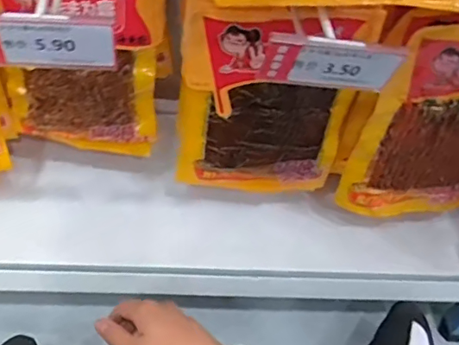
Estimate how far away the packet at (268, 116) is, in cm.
56.8
